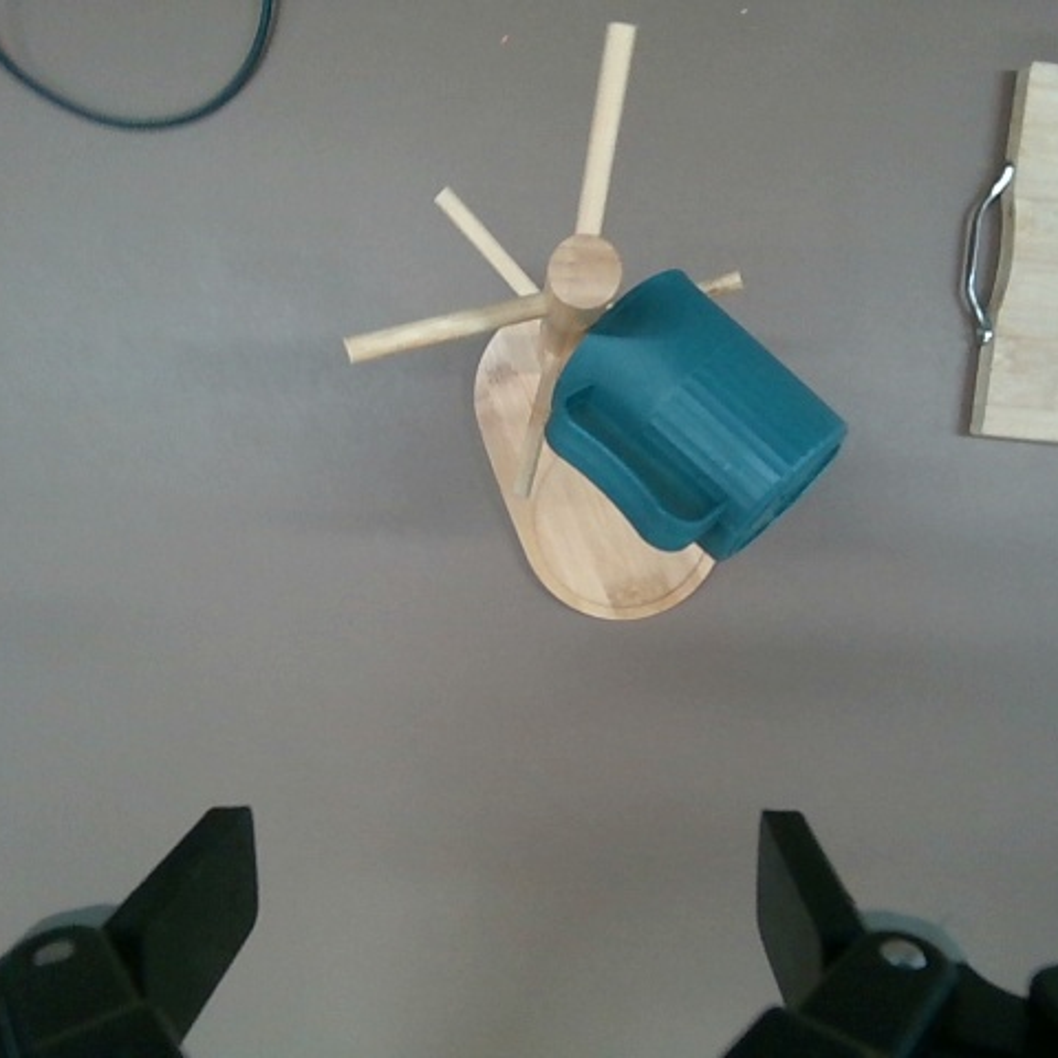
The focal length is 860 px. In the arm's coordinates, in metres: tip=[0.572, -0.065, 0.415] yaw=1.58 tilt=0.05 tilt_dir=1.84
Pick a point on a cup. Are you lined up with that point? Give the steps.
Cup: pixel (673, 413)
Going straight down, the gripper lands at: (517, 584)
Offset right in the picture ≈ 0.061 m
Offset up in the picture ≈ 0.096 m
Picture right, in the arm's axes = (cos(yaw), sin(yaw)) = (cos(1.58), sin(1.58)) = (-0.009, 1.000)
Picture up, in the arm's axes = (-sin(yaw), cos(yaw)) = (-1.000, -0.009)
Move = offset right × picture right + offset up × picture up = 0.061 × (-0.009, 1.000) + 0.096 × (-1.000, -0.009) = (-0.097, 0.060) m
New position = tip + move = (0.572, -0.065) + (-0.097, 0.060) = (0.475, -0.005) m
Length of the move = √((-0.097)² + 0.060²) = 0.114 m
Lined up (within 0.02 m)? 0.114 ≥ 0.02, so no
